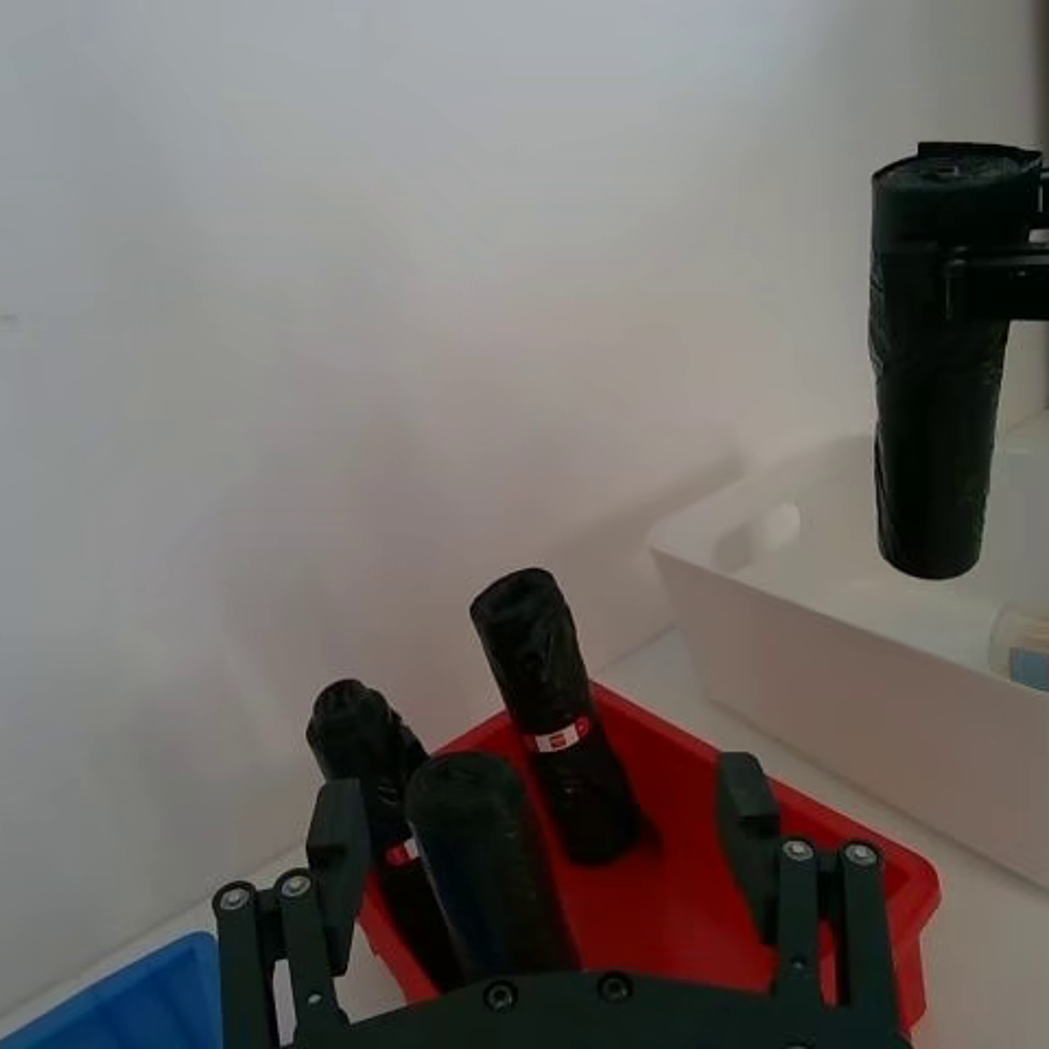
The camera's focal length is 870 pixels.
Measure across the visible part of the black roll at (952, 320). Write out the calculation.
True size ≈ 15.1 cm
Edge pixels: (947, 578), (956, 145)
Size in pixels = sqrt((956 - 947)^2 + (578 - 145)^2) = 433 px
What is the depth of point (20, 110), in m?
0.410
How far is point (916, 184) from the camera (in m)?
0.265
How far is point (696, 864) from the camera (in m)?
0.433
